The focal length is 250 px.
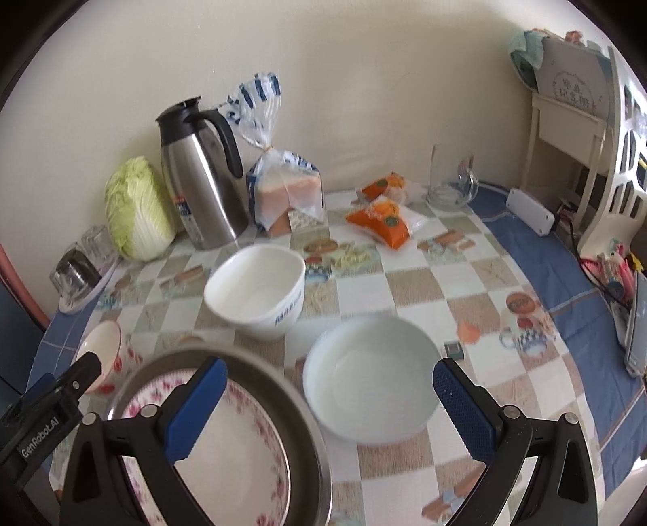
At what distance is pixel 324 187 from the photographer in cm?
51.4

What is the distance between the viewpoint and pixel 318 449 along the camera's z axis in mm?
142

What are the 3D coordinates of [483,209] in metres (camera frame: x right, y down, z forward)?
(0.312, -0.153, 0.413)

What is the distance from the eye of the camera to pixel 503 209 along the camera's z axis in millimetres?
404

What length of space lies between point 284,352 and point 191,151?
34.2cm

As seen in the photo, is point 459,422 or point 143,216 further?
point 143,216

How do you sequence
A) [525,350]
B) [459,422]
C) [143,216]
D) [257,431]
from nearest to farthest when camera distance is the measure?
[459,422] < [257,431] < [525,350] < [143,216]

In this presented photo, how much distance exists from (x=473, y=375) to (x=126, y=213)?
22.50 inches

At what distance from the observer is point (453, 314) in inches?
10.62

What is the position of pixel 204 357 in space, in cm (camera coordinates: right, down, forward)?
(-11.5, 6.7, 20.4)

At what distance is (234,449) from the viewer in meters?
0.168

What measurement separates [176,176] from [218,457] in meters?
0.407

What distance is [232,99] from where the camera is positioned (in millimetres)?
293

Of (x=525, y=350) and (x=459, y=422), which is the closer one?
(x=459, y=422)

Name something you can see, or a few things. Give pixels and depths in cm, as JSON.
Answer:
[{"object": "deep white bowl", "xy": [259, 295], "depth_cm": 32.5}, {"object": "steel jug", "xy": [198, 178], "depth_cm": 34.4}, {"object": "shallow white bowl", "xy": [372, 376], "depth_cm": 21.6}]

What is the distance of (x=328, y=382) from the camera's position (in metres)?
0.206

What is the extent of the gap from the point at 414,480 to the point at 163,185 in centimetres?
58.9

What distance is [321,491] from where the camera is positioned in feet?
0.395
